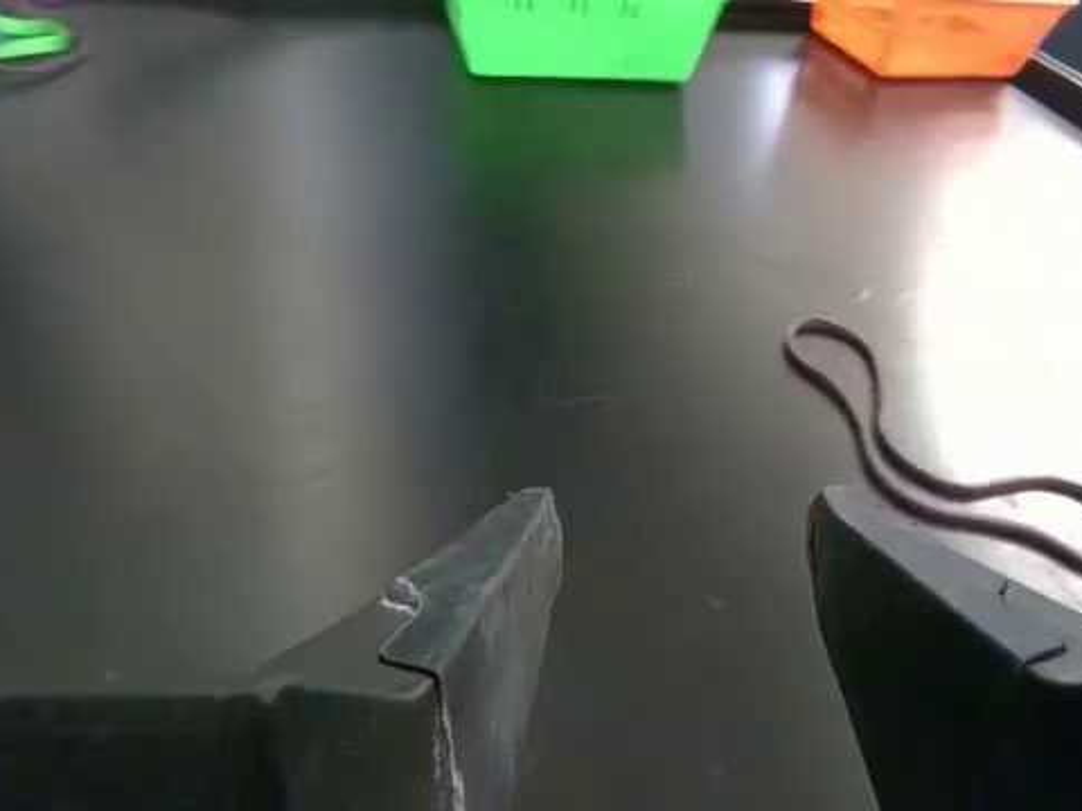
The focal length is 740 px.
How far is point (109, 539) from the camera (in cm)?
17.3
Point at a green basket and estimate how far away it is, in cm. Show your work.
Position in the image: (632, 41)
Edges: (458, 41), (706, 41)
Size in pixels = 706 - 458 = 248 px
Physical size ≈ 13.8 cm
Distance = focal length * physical size / size in pixels = 740 * 13.8 / 248 = 41.2 cm
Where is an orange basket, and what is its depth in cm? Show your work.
Position in the image: (911, 37)
Edges: (828, 39), (1042, 39)
Size in pixels = 1042 - 828 = 214 px
Physical size ≈ 15.0 cm
Distance = focal length * physical size / size in pixels = 740 * 15.0 / 214 = 51.9 cm
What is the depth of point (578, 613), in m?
0.178
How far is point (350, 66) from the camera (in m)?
0.387
